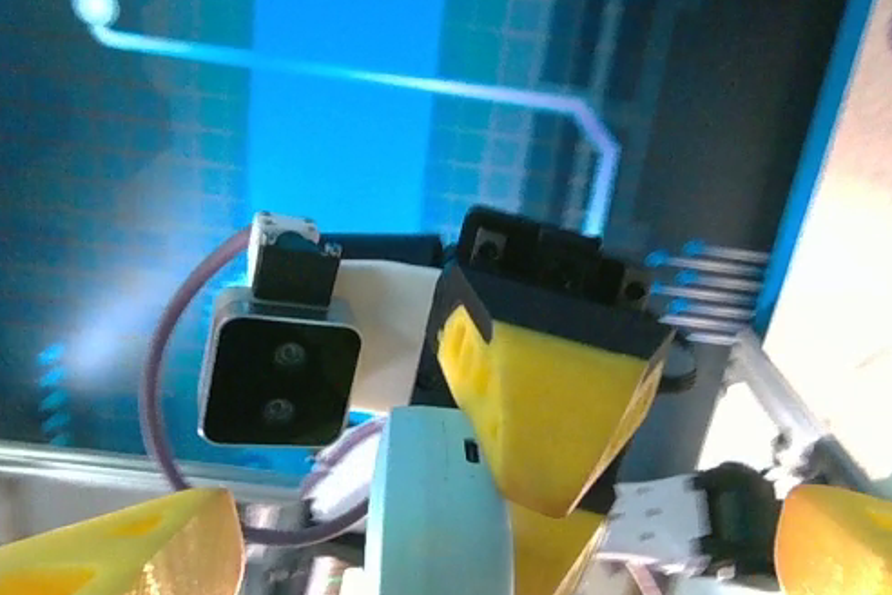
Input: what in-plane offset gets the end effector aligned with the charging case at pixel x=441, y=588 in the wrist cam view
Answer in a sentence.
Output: Move 11 millimetres left and 33 millimetres down.
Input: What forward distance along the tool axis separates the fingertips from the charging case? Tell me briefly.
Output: Looks like 16 millimetres.
